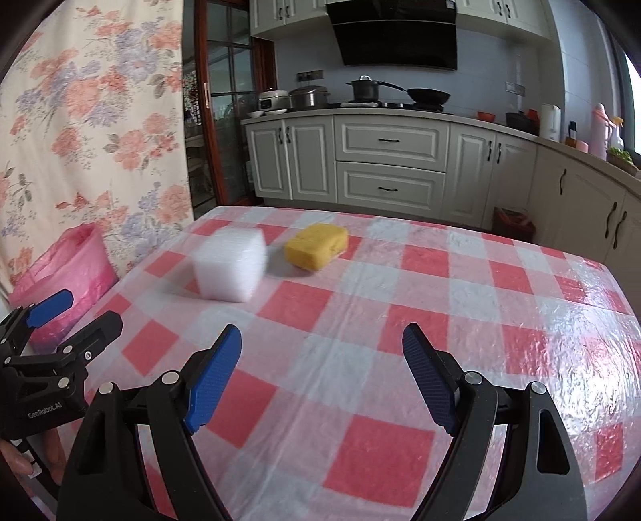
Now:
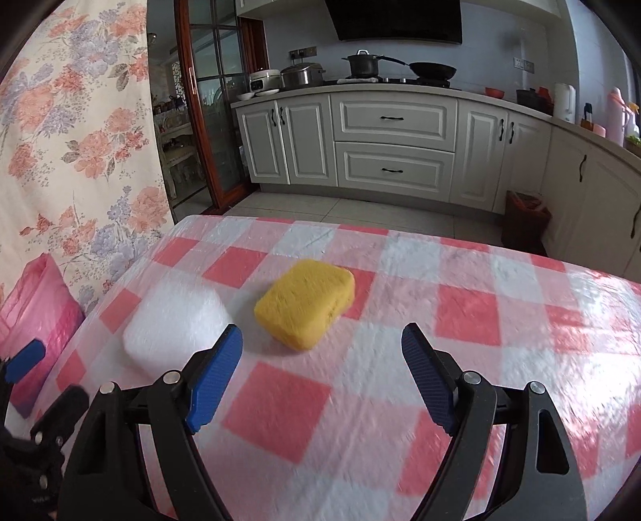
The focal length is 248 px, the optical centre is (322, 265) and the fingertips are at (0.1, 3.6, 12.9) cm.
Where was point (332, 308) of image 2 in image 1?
[333, 245]
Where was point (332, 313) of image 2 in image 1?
[333, 249]
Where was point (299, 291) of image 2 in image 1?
[313, 236]
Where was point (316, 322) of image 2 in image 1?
[322, 253]
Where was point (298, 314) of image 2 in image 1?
[313, 245]
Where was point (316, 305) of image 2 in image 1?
[323, 242]
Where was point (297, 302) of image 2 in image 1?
[311, 240]
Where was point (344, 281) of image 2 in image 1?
[342, 231]
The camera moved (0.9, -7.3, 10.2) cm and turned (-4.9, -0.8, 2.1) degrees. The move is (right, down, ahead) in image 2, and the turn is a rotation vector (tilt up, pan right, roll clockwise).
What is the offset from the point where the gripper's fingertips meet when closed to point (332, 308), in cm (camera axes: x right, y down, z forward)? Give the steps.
In image 1: (333, 245)
Lens distortion: small
Corrected for the turn = (333, 245) rotated by (4.9, 0.8, -2.1) degrees = (335, 223)
Disparity in y = 223 - 308 = -85 px
Pixels from centre = 223 - 265 = -42 px
Depth = (focal length * move down - pixels from centre * move ahead) / disparity = (248 * (-7.3) - (-42) * 10.2) / (-85) = (-1810.4 - (-428.4)) / (-85) = -1382 / (-85) = 16.3 cm
Right of the camera = (x - centre x) * depth / focal length = (332 - 322) * 16.3 / 248 = 0.7 cm
Down from the camera = (y - centre y) * depth / focal length = (308 - 265) * 16.3 / 248 = 2.8 cm
From the fingertips = (right, down, depth) - fingertips = (0.7, 2.8, 16.3) - (0.1, 3.6, 12.9) = (0.6, -0.8, 3.4) cm
If I closed now, would that point be between the fingertips? no
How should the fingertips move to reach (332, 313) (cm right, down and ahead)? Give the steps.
In image 1: (333, 249)
Lens distortion: small
Corrected for the turn = (333, 249) rotated by (4.9, 0.8, -2.1) degrees = (336, 227)
Disparity in y = 227 - 313 = -86 px
Pixels from centre = 227 - 265 = -38 px
Depth = (focal length * move down - pixels from centre * move ahead) / disparity = (248 * (-7.3) - (-38) * 10.2) / (-86) = (-1810.4 - (-387.6)) / (-86) = -1422.8 / (-86) = 16.5 cm
Right of the camera = (x - centre x) * depth / focal length = (332 - 322) * 16.5 / 248 = 0.7 cm
Down from the camera = (y - centre y) * depth / focal length = (313 - 265) * 16.5 / 248 = 3.2 cm
From the fingertips = (right, down, depth) - fingertips = (0.7, 3.2, 16.5) - (0.1, 3.6, 12.9) = (0.6, -0.4, 3.6) cm
If I closed now, would that point be between the fingertips? no
